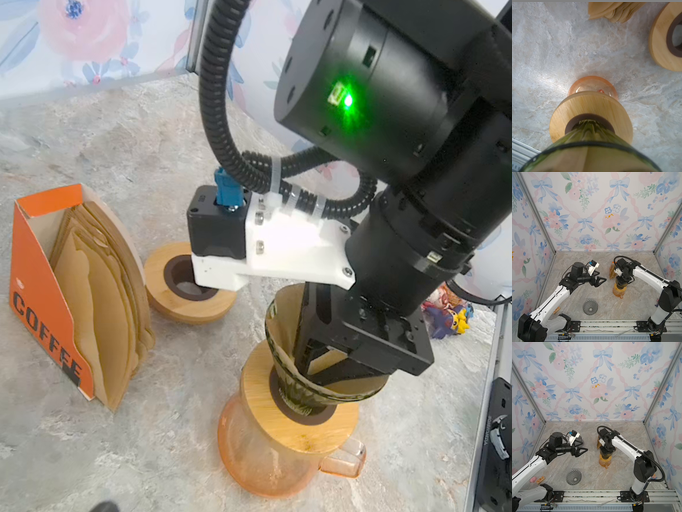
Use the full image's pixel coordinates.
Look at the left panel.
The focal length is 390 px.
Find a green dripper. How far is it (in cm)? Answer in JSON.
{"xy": [300, 389], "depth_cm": 26.9}
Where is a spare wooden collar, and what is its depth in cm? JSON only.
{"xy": [176, 308], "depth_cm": 39.6}
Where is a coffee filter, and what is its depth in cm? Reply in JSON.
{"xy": [286, 314], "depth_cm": 27.0}
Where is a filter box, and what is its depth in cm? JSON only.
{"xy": [38, 278], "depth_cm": 29.7}
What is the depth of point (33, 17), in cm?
49.8
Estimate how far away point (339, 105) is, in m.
0.142
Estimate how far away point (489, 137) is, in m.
0.164
